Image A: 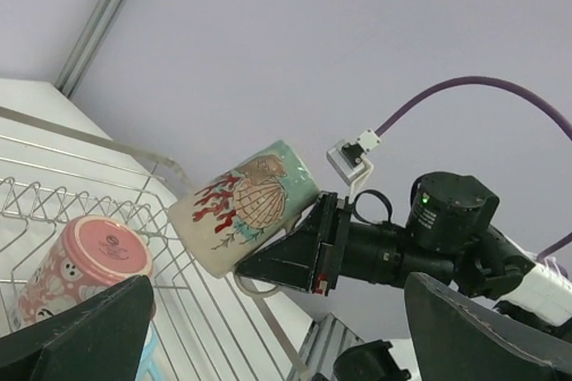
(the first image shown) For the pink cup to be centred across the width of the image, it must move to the right.
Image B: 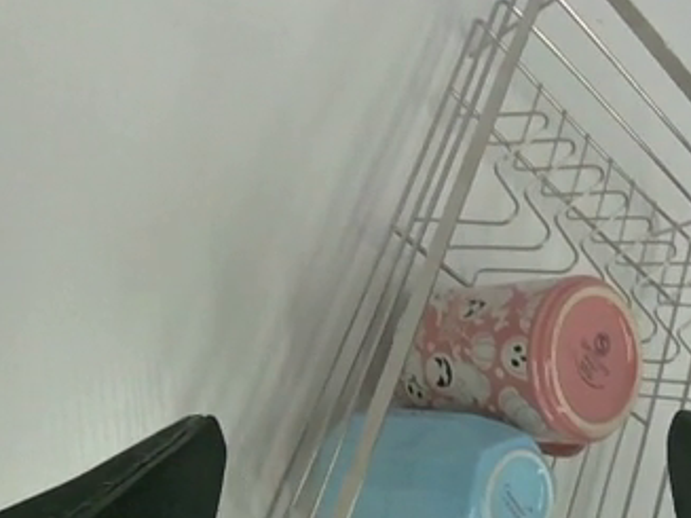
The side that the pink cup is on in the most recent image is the right.
